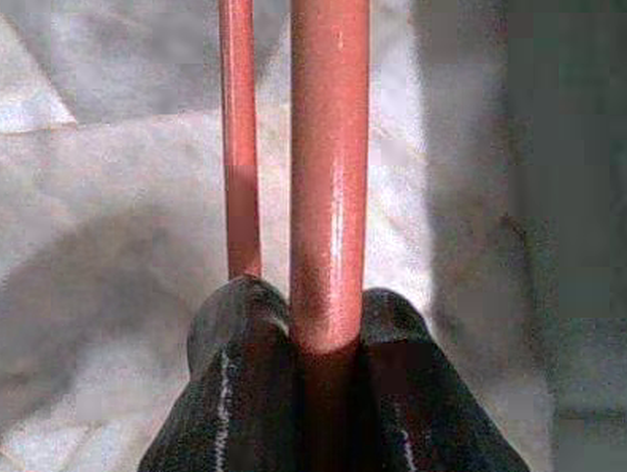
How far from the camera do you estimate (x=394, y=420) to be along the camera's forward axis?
0.214 ft

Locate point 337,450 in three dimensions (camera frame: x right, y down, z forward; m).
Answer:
(0.003, 0.025, 0.075)

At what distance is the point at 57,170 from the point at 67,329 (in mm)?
171

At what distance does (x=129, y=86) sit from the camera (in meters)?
0.725

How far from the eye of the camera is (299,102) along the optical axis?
0.072 metres

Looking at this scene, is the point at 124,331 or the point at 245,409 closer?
the point at 245,409

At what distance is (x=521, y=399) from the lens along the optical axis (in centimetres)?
76.8

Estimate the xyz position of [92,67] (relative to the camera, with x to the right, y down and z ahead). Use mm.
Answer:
(-247, -187, 720)

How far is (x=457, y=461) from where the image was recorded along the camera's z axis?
62 millimetres

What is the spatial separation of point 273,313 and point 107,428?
593mm

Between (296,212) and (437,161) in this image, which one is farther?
(437,161)

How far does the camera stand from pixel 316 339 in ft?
0.246

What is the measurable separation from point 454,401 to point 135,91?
715 millimetres

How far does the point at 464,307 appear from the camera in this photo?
2.588 feet

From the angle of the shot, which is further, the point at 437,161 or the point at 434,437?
the point at 437,161

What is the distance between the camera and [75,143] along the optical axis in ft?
2.258

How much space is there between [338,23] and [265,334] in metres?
0.035
